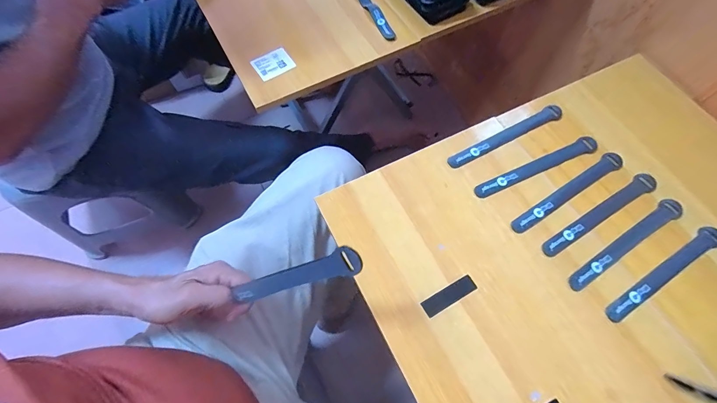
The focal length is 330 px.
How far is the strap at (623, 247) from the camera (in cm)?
41.5
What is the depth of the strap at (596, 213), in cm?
43.0
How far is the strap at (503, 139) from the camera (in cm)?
47.8
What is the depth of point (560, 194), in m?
0.444
